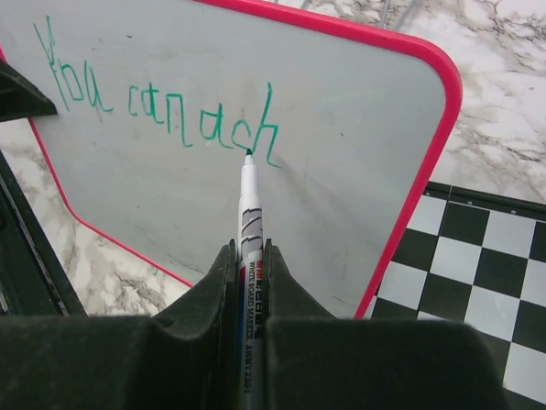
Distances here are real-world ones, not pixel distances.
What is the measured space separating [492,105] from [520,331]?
229 mm

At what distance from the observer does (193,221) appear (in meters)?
0.303

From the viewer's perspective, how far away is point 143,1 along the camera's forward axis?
199 millimetres

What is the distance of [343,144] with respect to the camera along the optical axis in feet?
0.618

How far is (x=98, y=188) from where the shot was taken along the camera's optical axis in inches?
13.87

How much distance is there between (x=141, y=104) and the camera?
9.80 inches

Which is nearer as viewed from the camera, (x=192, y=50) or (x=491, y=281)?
(x=192, y=50)

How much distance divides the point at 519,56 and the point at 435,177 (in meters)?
0.166

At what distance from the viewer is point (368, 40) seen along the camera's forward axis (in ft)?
0.500

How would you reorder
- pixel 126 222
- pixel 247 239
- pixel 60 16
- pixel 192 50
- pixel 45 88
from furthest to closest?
pixel 126 222 → pixel 45 88 → pixel 60 16 → pixel 192 50 → pixel 247 239

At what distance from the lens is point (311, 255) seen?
25.2 centimetres

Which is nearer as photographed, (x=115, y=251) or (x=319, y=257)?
(x=319, y=257)

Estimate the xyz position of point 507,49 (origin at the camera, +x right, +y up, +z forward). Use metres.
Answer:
(0.260, 0.171, 0.397)

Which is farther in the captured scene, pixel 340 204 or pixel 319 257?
pixel 319 257

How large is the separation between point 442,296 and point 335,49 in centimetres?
24.8

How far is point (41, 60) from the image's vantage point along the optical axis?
0.905ft

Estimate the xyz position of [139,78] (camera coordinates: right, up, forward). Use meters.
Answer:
(-0.088, 0.083, 0.235)

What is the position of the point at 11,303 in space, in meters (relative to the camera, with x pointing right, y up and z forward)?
(-0.373, -0.140, 0.501)

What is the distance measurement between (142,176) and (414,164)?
21.9 cm

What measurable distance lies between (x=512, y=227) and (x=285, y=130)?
0.244m

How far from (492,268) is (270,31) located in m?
0.274

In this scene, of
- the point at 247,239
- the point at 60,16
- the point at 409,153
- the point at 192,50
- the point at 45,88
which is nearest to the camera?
the point at 247,239

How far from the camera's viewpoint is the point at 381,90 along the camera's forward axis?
16.3 cm
